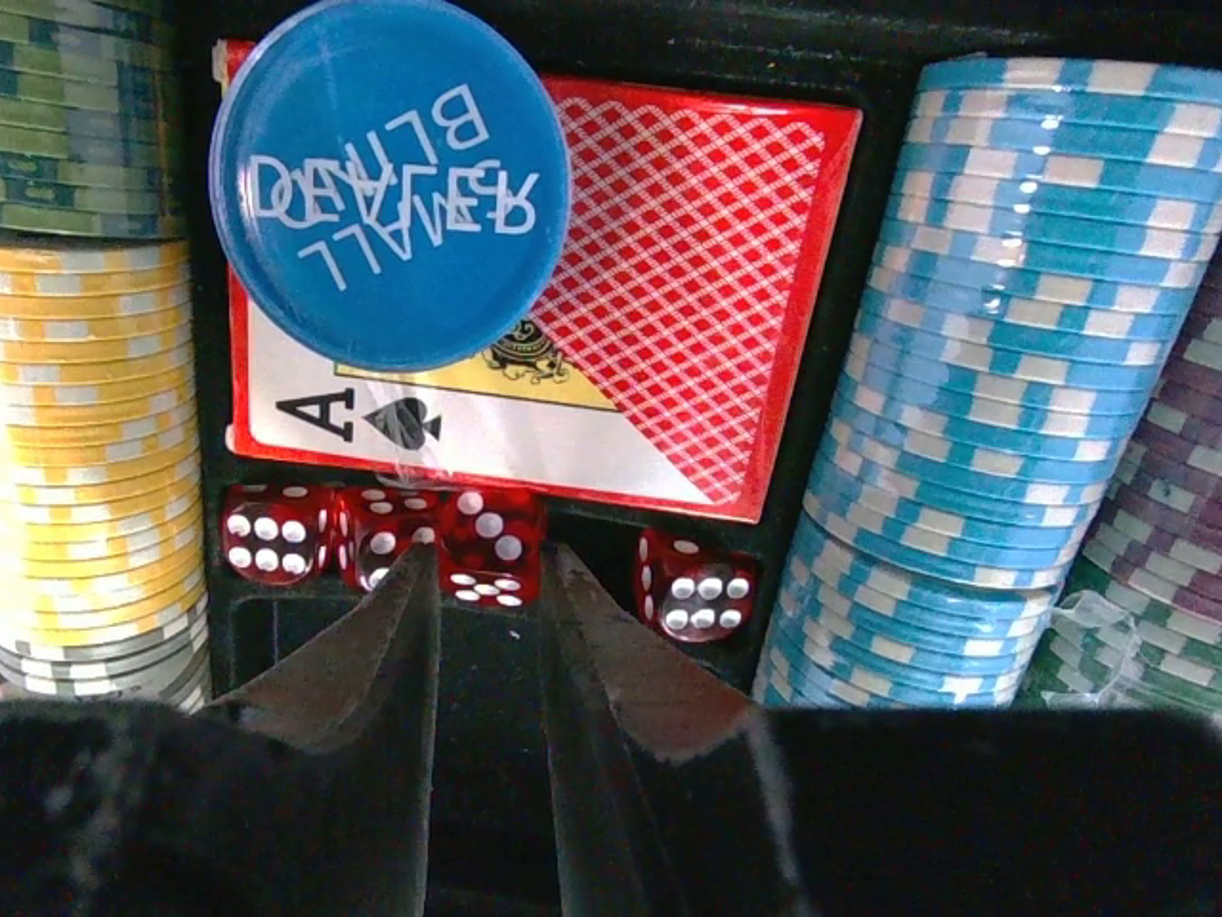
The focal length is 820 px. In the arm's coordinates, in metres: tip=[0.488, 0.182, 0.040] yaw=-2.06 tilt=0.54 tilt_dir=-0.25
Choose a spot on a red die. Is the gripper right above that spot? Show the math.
Red die: at (695, 583)
Going straight down, the gripper lands at: (488, 556)
Gap right in the picture ≈ 0.037 m
Gap up in the picture ≈ -0.002 m
Picture right, in the arm's axes = (cos(yaw), sin(yaw)) = (cos(-2.06), sin(-2.06)) = (-0.470, -0.883)
Picture up, in the arm's axes = (-sin(yaw), cos(yaw)) = (0.883, -0.470)
Move = gap right × picture right + gap up × picture up = 0.037 × (-0.470, -0.883) + (-0.002) × (0.883, -0.470) = (-0.019, -0.032) m
Goal = tip + move = (0.488, 0.182) + (-0.019, -0.032) = (0.469, 0.150) m
Distance to move = √((-0.019)² + (-0.032)²) = 0.037 m
Lined up (within 0.02 m)? 0.037 ≥ 0.02, so no
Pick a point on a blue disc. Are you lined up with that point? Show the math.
Blue disc: at (386, 148)
Going straight down, the gripper lands at: (488, 556)
Gap right in the picture ≈ -0.011 m
Gap up in the picture ≈ 0.069 m
Picture right, in the arm's axes = (cos(yaw), sin(yaw)) = (cos(-2.06), sin(-2.06)) = (-0.470, -0.883)
Picture up, in the arm's axes = (-sin(yaw), cos(yaw)) = (0.883, -0.470)
Move = gap right × picture right + gap up × picture up = -0.011 × (-0.470, -0.883) + 0.069 × (0.883, -0.470) = (0.066, -0.023) m
Goal = tip + move = (0.488, 0.182) + (0.066, -0.023) = (0.554, 0.159) m
Distance to move = √(0.066² + (-0.023)²) = 0.070 m
Lined up (within 0.02 m)? 0.070 ≥ 0.02, so no
